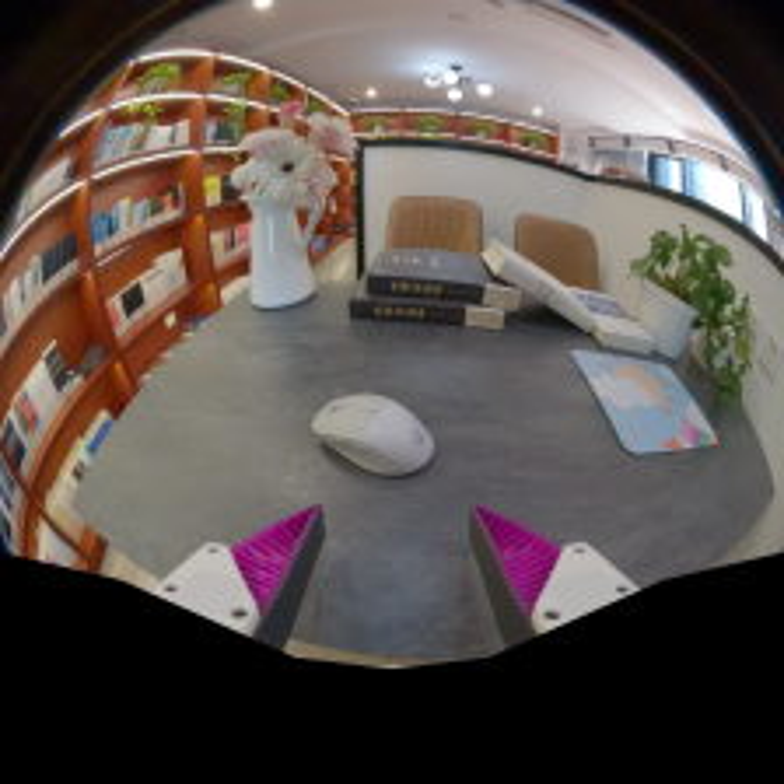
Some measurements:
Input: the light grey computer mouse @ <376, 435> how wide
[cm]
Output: approx. 6.1 cm
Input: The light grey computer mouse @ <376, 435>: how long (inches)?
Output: approx. 3.9 in
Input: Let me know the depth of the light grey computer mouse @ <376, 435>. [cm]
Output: approx. 23.4 cm
